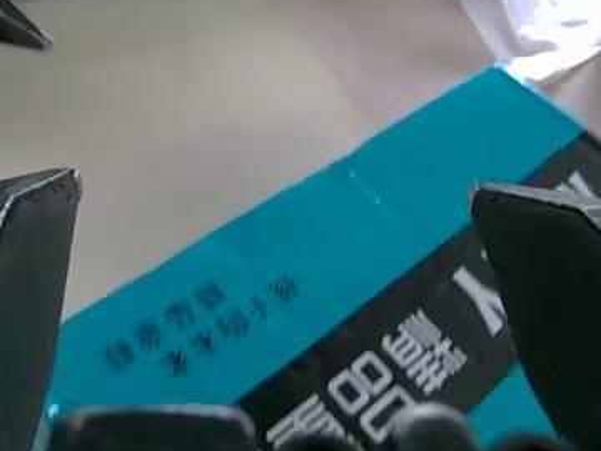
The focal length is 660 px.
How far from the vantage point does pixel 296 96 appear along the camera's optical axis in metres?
0.370

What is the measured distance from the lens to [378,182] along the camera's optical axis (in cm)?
24.1

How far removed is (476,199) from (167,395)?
0.377 feet

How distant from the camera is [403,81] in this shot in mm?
398

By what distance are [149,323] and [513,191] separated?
0.426 feet

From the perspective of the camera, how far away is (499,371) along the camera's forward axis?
20.8 centimetres

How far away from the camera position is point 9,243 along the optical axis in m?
0.070

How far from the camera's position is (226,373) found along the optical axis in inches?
7.56

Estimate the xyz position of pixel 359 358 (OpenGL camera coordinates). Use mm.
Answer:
(17, -39, -202)

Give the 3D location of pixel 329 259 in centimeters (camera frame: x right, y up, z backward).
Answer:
(0.9, -1.1, -21.8)

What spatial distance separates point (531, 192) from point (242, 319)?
0.124 metres

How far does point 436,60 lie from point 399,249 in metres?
0.227

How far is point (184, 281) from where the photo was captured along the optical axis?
0.206 meters

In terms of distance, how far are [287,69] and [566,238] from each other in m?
0.317

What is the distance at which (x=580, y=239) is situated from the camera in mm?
79

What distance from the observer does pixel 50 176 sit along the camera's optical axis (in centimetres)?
8.9

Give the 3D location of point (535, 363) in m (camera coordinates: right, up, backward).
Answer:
(0.030, -0.018, -0.091)
